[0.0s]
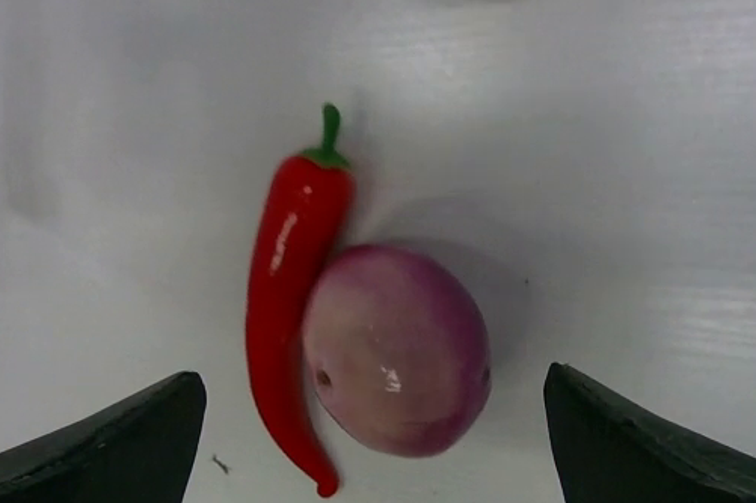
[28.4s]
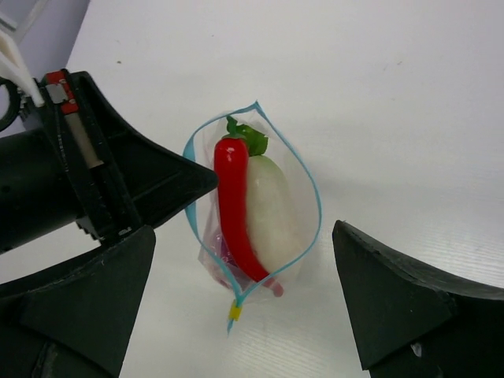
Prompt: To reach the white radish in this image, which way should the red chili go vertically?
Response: down

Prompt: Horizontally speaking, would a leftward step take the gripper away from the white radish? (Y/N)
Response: Y

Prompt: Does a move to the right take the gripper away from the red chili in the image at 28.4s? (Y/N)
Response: Y

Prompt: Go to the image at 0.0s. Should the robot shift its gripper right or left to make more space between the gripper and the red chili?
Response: right

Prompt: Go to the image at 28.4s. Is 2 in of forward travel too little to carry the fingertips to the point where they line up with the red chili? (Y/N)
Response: Y

